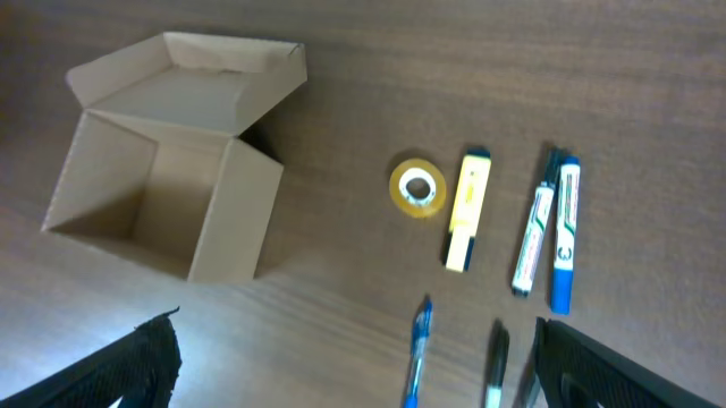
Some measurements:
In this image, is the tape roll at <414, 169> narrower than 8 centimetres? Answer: Yes
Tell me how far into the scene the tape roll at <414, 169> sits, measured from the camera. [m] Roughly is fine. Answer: About 0.36 metres
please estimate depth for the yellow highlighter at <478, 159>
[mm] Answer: About 351 millimetres
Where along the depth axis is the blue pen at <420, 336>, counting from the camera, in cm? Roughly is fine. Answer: About 35 centimetres
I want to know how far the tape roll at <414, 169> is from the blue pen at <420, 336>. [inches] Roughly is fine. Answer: About 6 inches
